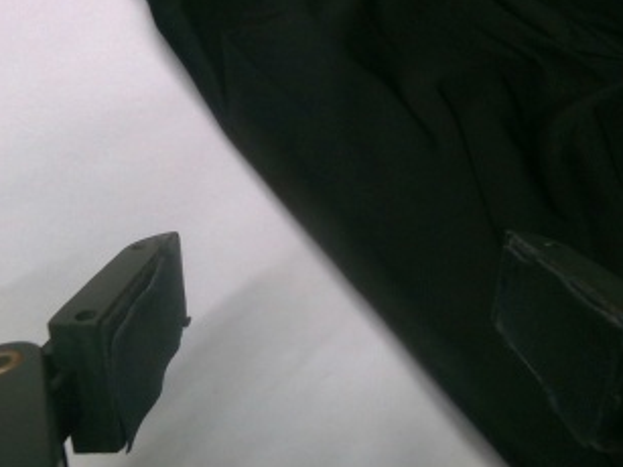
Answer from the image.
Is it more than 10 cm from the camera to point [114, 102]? yes
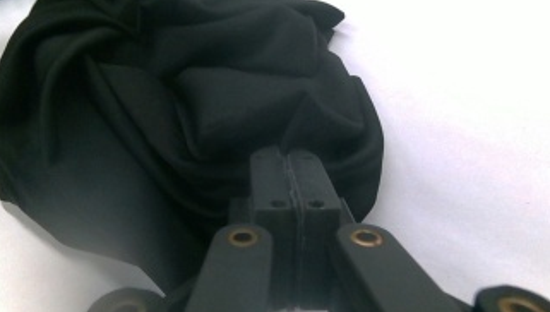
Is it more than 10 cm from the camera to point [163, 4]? yes
